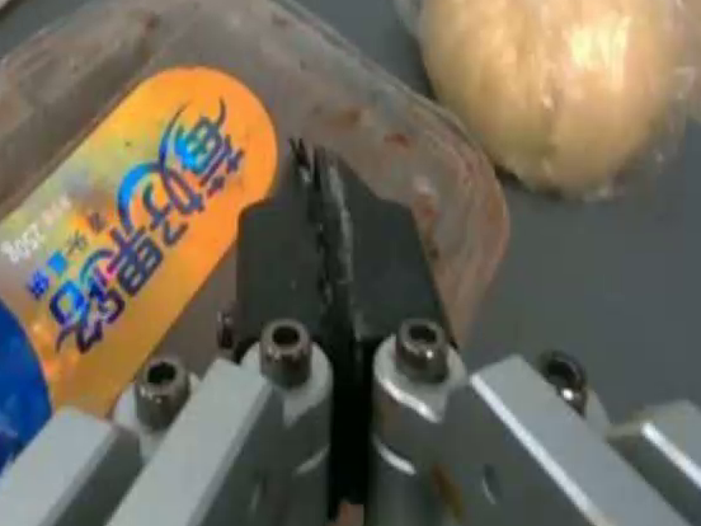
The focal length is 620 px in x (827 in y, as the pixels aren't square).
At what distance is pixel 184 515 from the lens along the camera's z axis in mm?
64

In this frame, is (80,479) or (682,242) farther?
(682,242)

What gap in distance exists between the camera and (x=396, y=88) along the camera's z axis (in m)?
0.206

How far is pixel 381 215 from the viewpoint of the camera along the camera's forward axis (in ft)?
0.404

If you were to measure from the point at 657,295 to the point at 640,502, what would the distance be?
0.138 meters

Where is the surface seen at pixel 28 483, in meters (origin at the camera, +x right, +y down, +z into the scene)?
(-0.036, 0.018, 0.066)

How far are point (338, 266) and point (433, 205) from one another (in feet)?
0.271

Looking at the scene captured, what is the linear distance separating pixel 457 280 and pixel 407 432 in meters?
0.090

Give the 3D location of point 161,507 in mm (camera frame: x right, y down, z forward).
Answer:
(-20, 19, 65)

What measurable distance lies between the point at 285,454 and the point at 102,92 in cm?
12.1

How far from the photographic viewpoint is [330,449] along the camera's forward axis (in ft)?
0.347

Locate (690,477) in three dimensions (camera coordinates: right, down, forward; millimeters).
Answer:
(37, 17, 75)

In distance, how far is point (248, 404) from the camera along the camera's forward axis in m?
0.079

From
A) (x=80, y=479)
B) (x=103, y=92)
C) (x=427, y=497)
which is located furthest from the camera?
(x=103, y=92)

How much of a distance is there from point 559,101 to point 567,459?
0.412ft

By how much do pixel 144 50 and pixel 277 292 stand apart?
10.7cm

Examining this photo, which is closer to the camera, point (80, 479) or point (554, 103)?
point (80, 479)

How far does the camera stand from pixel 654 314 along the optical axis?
19.0cm

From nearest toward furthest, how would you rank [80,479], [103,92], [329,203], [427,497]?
[80,479], [427,497], [329,203], [103,92]

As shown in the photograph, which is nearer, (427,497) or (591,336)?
(427,497)

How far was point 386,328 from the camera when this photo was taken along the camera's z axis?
102 mm

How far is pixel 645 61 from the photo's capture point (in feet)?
0.605

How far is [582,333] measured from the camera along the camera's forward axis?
180 mm
